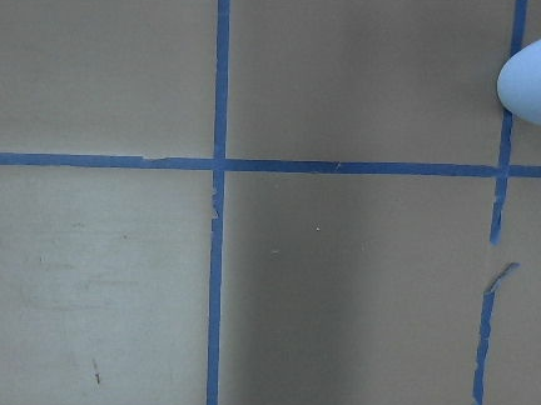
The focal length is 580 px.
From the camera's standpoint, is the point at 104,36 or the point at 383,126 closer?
the point at 104,36

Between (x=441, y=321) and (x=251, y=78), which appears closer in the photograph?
(x=251, y=78)

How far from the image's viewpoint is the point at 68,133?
1.556 feet

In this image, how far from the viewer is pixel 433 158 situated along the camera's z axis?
0.504 meters

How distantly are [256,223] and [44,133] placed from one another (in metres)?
0.193

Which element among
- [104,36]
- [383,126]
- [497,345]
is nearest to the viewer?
[104,36]

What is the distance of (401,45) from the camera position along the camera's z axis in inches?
19.26

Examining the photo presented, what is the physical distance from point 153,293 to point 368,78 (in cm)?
25.8

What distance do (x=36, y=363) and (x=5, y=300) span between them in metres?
0.063

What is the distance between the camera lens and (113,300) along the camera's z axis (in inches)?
19.54

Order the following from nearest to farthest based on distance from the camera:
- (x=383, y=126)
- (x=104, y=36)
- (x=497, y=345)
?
(x=104, y=36) → (x=383, y=126) → (x=497, y=345)

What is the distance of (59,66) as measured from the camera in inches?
18.37

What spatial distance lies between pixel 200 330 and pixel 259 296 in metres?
0.060

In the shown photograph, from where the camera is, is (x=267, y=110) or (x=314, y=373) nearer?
(x=267, y=110)

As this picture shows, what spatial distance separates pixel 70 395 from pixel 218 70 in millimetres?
315

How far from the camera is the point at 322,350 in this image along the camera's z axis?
0.519m

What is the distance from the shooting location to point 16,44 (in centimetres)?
46.1

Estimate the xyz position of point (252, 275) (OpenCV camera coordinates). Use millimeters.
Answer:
(-16, 64, 504)

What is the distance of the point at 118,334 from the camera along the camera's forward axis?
50.1 cm

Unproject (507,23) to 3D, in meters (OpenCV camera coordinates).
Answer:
(0.192, -0.146, 0.495)

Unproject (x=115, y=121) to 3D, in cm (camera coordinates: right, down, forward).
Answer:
(-12.8, -6.7, 47.7)

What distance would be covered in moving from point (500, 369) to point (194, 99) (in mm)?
362

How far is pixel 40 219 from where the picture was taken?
48.2 cm
